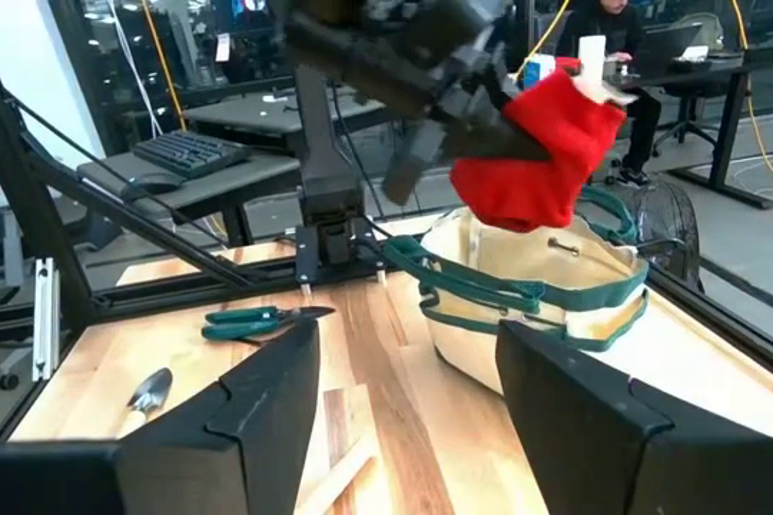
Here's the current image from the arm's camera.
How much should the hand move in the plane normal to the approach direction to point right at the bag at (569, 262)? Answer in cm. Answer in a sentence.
The alignment correction needed for the bag at (569, 262) in the gripper frame is 16.9 centimetres right and 9.8 centimetres down.
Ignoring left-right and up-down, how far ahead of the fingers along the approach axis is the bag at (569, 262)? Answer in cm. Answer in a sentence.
Measured along the approach axis, the fingertips are short of the bag at (569, 262) by 30.0 centimetres.
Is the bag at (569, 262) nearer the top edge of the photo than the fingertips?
Yes.
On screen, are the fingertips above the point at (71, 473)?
Yes.
